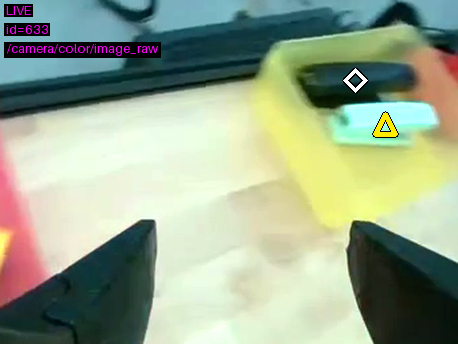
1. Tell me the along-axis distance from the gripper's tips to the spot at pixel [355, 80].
about 37.9 cm
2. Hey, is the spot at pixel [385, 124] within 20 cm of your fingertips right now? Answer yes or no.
no
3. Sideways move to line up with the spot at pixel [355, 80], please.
15.0 cm to the right
